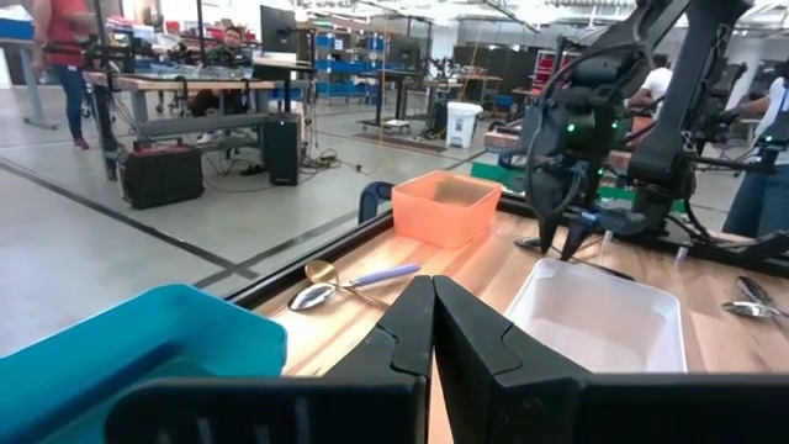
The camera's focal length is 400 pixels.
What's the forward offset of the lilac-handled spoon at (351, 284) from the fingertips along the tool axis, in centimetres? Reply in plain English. The axial distance from the jaws to the lilac-handled spoon at (351, 284) is 31.2cm.
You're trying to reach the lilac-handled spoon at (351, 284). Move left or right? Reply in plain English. Horizontally, the lilac-handled spoon at (351, 284) is offset from the gripper to the left.
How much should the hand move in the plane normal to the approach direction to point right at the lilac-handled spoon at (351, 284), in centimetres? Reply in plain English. To center the lilac-handled spoon at (351, 284) on the tool axis, the gripper moves 6.3cm left and 16.4cm down.
